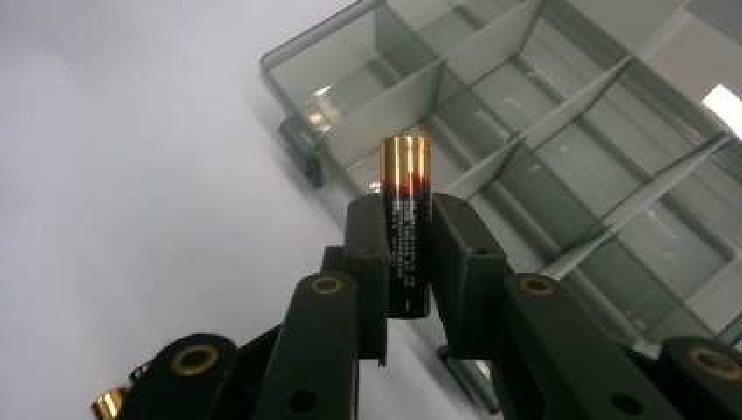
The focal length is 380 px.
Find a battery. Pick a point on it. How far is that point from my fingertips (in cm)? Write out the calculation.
Where the fingertips would meet: pixel (400, 231), depth ~ 11.2 cm
Battery: pixel (403, 231), depth ~ 9.3 cm
Ahead = object depth - fingertip depth = 9.3 - 11.2 = -1.9 cm
Right of the fingertips ~ -0.1 cm
Down from the fingertips ~ -0.1 cm
Distance = sqrt(ahead**2 + right**2 + down**2) = sqrt((-1.9)**2 + (-0.1)**2 + (-0.1)**2) = 1.9 cm
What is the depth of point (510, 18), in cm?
17.4
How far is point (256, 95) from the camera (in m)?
0.21
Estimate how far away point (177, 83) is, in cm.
21.7
